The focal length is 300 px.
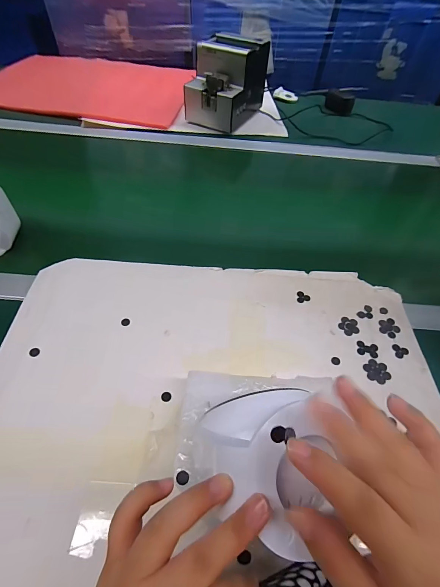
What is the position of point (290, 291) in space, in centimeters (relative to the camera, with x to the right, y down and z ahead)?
(9.8, -0.3, 42.0)

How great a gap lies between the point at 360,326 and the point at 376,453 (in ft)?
0.86

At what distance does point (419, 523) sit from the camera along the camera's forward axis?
0.14 metres

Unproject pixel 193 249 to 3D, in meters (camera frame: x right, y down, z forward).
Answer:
(-0.108, -0.176, 1.222)

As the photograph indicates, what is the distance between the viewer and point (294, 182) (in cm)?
113.9

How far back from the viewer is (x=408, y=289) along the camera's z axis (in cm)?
92.2

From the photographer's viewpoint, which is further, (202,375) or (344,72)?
(344,72)

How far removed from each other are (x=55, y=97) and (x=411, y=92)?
1097 mm

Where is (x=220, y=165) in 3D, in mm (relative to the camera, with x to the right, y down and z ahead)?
(4, -494, 1172)

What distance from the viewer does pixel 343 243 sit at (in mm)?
1081

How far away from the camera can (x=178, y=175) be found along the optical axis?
1172 mm

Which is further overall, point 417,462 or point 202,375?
point 202,375

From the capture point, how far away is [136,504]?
17.8 cm

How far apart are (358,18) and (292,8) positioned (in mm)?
193

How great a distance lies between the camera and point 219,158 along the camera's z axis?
1162 mm

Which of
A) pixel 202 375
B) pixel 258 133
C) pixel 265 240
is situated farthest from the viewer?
pixel 265 240

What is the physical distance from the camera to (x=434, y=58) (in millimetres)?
933

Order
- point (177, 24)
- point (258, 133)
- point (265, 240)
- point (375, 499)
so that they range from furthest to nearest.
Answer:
point (265, 240)
point (177, 24)
point (258, 133)
point (375, 499)

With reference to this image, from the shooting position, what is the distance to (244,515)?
0.16m

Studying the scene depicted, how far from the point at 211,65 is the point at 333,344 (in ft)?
2.18

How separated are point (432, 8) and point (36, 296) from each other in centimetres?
124.2

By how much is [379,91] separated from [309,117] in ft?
1.44

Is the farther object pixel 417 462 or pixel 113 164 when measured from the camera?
pixel 113 164
